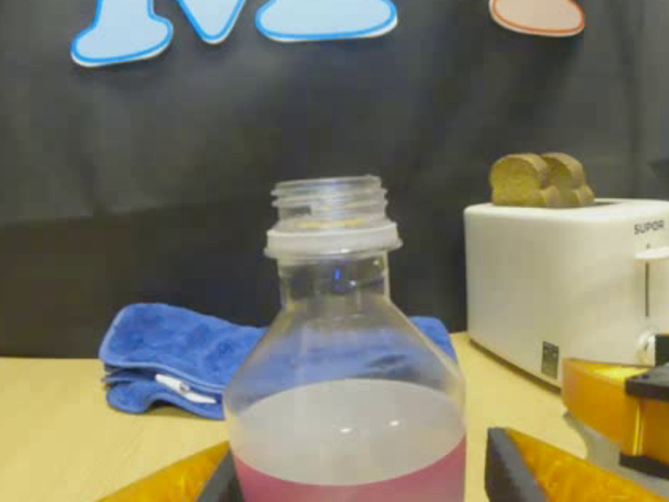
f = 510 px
distance from the surface at column 397, row 427 to the surface at column 350, row 161 is roughly 44.6 centimeters
As far as I can tell, the surface at column 131, row 173 is 51.8 centimeters from the camera.
Measured from the camera, the surface at column 181, row 24 is 49.9 centimeters away.
